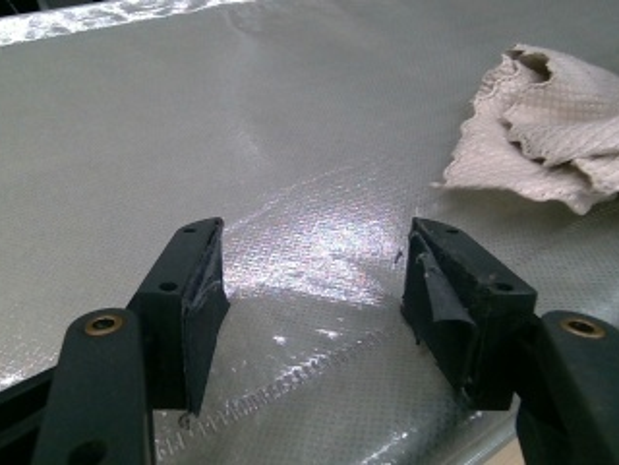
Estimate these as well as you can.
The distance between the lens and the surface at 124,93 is 24.8 centimeters.
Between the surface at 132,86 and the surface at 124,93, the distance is 0.9 centimeters.
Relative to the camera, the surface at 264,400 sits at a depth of 10.9 centimeters.
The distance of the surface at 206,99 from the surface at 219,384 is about 18.5 centimeters.
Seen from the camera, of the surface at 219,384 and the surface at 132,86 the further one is the surface at 132,86.
